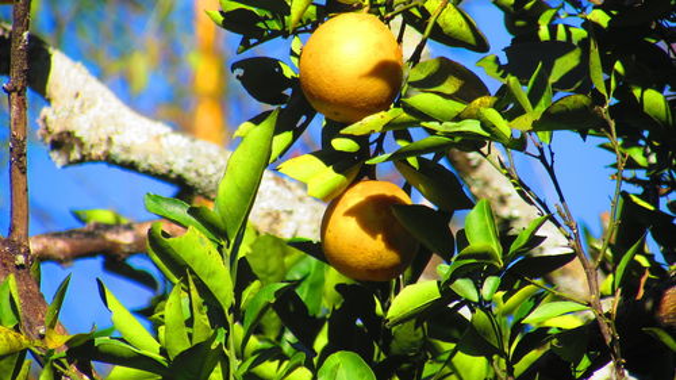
line length the shaded leaf seen at (436,184) to the green leaf seen at (245,176): 0.133 m
distance from camera to the green leaf seen at (245,176): 0.825 m
the surface at (433,221) vs the surface at (669,219) farther: the surface at (669,219)
